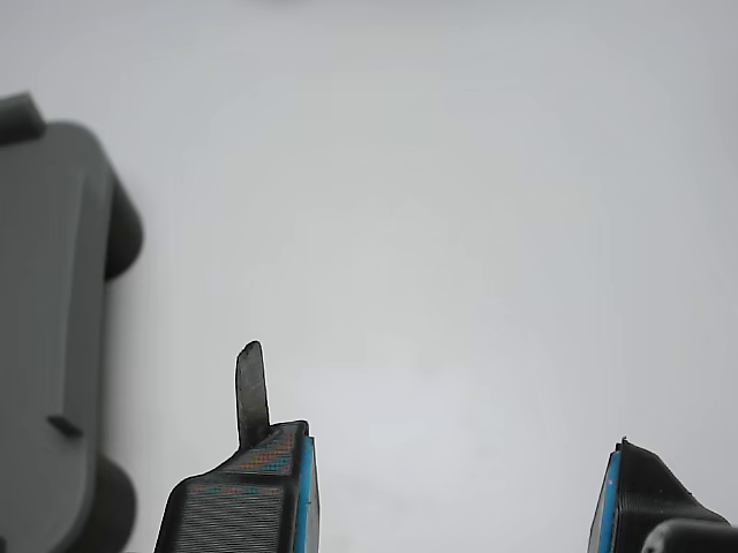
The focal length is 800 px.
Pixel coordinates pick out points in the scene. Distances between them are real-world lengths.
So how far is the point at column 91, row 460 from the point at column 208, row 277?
103mm

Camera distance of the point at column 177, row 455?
286mm

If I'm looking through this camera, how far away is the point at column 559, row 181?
331mm

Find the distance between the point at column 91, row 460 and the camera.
239mm

